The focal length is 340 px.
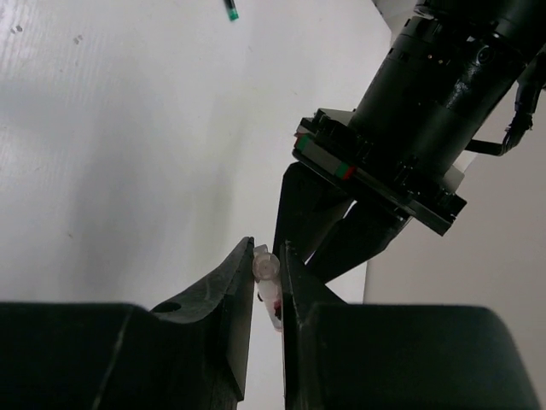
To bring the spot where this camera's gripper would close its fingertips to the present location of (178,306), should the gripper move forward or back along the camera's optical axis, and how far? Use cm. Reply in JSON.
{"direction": "back", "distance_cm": 7.4}

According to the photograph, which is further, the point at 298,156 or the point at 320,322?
the point at 298,156

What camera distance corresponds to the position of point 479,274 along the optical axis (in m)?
0.591

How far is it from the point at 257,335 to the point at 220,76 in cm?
34.0

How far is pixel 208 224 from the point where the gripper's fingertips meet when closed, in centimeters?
25.3

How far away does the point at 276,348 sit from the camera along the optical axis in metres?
0.494

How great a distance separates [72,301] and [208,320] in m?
0.278

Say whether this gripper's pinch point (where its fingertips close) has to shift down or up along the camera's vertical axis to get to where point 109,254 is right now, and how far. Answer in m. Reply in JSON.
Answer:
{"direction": "down", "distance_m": 0.028}

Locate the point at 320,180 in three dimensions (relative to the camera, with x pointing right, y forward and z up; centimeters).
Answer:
(1.9, 15.9, 1.0)

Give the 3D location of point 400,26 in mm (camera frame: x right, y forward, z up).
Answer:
(285, 789, 419)

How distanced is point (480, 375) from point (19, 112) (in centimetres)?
31.6

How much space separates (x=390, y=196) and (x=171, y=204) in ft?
0.859

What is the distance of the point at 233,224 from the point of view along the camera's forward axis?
41.9 cm

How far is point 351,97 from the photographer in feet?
2.127

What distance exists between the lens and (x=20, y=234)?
251 mm

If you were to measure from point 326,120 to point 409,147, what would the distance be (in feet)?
0.131

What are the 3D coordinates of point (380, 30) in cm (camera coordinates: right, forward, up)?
(22.5, 74.3, 38.5)

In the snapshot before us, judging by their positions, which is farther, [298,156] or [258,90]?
[258,90]

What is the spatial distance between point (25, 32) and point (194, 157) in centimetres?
17.3

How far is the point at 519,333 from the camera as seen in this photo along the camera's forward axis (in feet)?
1.766

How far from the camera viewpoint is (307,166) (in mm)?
162

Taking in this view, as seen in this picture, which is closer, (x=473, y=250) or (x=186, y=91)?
(x=186, y=91)

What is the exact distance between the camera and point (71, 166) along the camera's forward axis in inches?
10.85

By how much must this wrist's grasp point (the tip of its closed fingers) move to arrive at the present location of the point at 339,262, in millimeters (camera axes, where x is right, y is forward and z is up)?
(34, 10, -9)

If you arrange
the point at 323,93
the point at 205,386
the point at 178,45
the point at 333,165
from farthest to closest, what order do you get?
the point at 323,93 > the point at 178,45 > the point at 333,165 > the point at 205,386

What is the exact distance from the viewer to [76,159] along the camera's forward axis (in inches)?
10.96

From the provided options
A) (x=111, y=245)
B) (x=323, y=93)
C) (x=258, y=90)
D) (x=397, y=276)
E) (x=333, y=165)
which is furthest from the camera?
(x=397, y=276)
